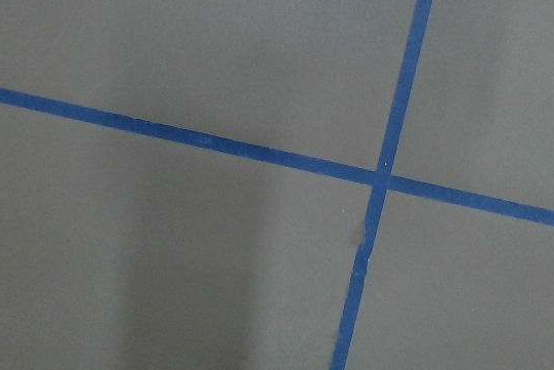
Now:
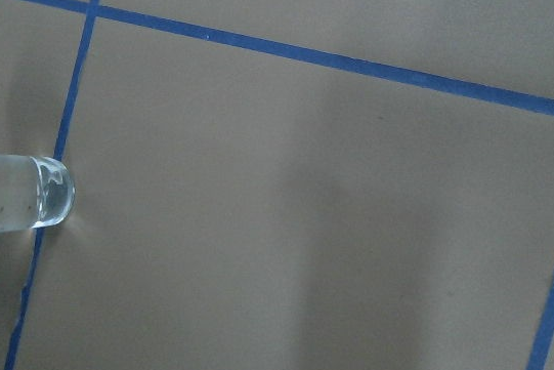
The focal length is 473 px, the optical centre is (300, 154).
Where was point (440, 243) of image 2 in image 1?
[233, 308]
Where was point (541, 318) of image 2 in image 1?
out of view
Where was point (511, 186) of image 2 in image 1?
[297, 247]
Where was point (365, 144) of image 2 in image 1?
[151, 210]
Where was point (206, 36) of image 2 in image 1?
out of view
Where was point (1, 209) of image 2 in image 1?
out of view
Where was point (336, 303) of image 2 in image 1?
out of view
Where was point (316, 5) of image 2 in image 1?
[90, 58]
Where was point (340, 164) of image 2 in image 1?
[126, 233]
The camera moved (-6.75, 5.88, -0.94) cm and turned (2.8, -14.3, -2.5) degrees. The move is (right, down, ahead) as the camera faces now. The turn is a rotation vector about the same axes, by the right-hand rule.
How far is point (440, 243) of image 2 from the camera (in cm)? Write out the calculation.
Same point in image 1: (233, 308)
Lens distortion: small
Corrected for the turn = (233, 308) rotated by (-2.8, 14.3, 2.5) degrees = (344, 333)
Parallax in x = 344 - 440 = -96 px
Pixels from centre = 344 - 300 = 44 px
Depth = (focal length * move right - pixels from centre * move ahead) / parallax = (473 * (-6.75) - 44 * (-0.94)) / (-96) = (-3192.75 - (-41.36)) / (-96) = -3151.39 / (-96) = 32.8 cm
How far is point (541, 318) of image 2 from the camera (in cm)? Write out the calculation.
Same point in image 1: out of view, so can't triangulate
Estimated depth ~ 31.1 cm
